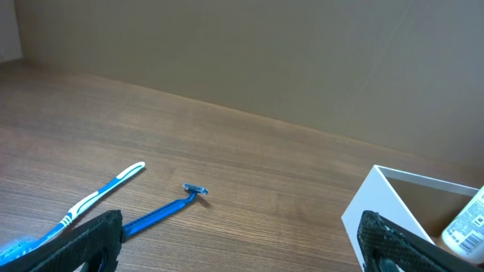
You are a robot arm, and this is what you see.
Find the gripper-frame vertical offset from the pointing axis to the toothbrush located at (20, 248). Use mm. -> 115 mm down
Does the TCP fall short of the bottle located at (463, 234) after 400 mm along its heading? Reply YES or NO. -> NO
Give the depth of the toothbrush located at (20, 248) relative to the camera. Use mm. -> About 220 mm
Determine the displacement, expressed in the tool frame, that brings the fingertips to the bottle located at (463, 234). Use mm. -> 290 mm right / 183 mm down / 160 mm forward
